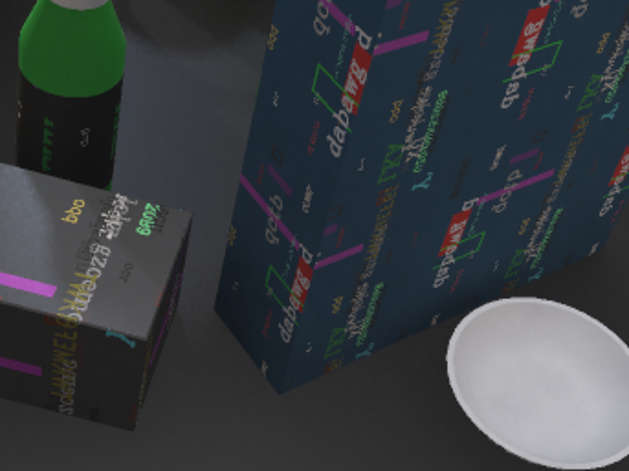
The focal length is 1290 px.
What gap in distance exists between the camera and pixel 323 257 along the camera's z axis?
20.50 inches

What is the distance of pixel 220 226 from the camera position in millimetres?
650

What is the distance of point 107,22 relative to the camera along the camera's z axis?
1.853 ft

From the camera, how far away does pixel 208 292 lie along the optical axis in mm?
619

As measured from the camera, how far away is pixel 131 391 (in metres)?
0.54

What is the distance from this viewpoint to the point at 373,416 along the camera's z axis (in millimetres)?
586

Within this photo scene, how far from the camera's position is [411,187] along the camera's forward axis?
523 millimetres

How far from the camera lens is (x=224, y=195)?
66.6cm

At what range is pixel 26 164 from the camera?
2.010ft
